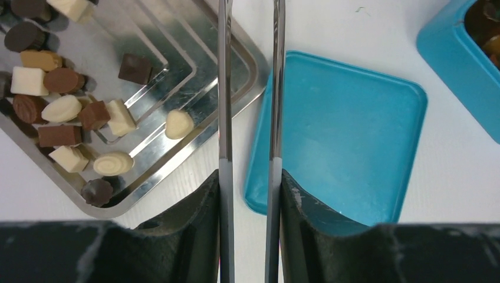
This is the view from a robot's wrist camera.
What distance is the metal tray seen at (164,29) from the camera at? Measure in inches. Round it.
11
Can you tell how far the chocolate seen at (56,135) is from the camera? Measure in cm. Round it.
26
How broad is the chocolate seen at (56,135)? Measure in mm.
20
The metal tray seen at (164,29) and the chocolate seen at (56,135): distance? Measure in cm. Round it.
16
